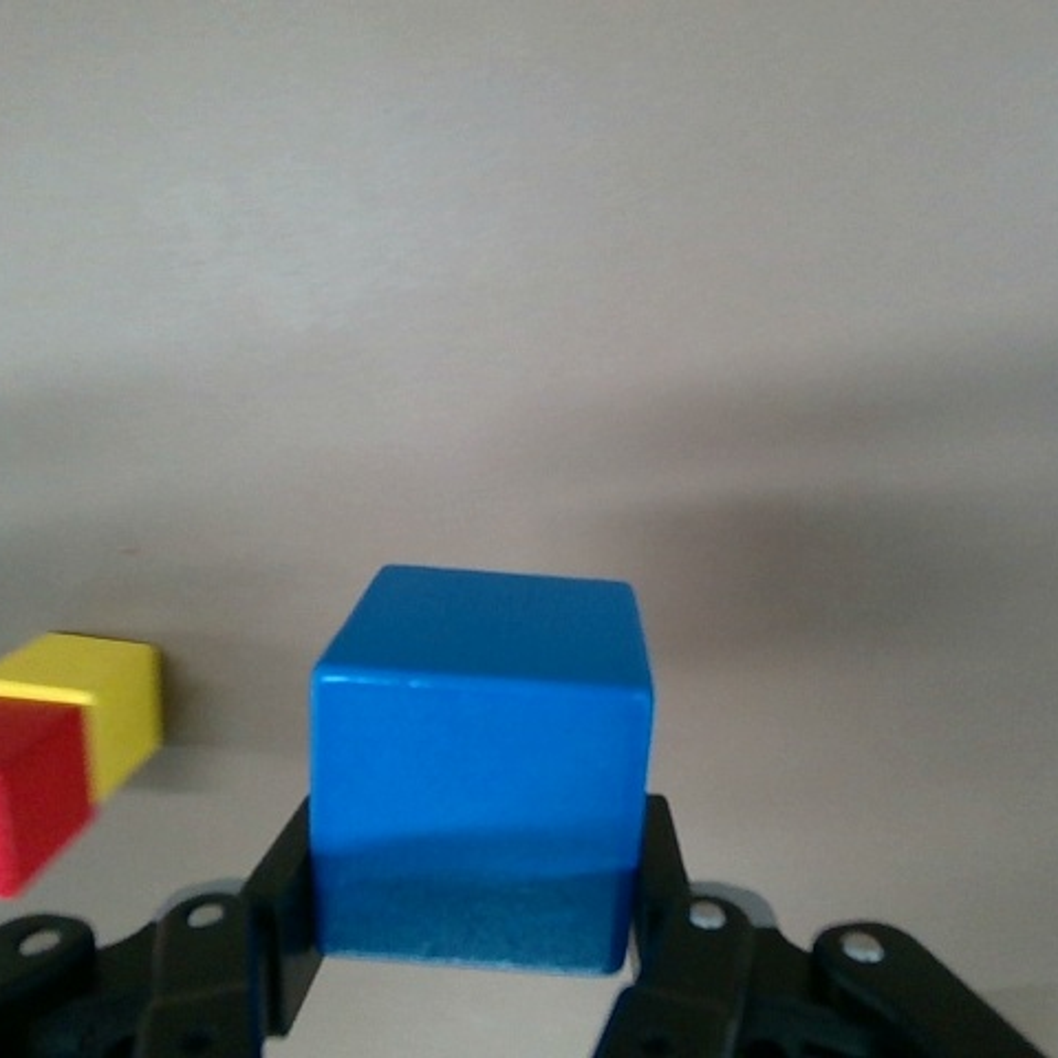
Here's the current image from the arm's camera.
Query: If the yellow cube @ <106, 677> stays put and the blue block @ <483, 704> is nudged sideways toward it, is the blue block @ <483, 704> nudged right or left?
Result: left
Query: To widen the gap between the blue block @ <483, 704> and the yellow cube @ <106, 677> by nudging only the yellow cube @ <106, 677>, which side of the yellow cube @ <106, 677> do you touch, right or left, in the camera's view?
Result: right
